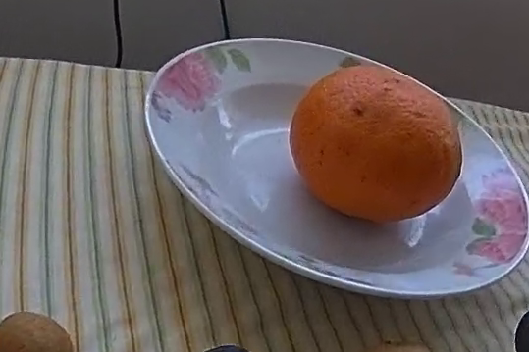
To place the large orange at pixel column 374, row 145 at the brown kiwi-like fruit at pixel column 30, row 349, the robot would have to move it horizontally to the left in the image.
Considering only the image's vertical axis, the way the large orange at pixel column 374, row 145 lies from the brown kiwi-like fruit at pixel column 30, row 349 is up.
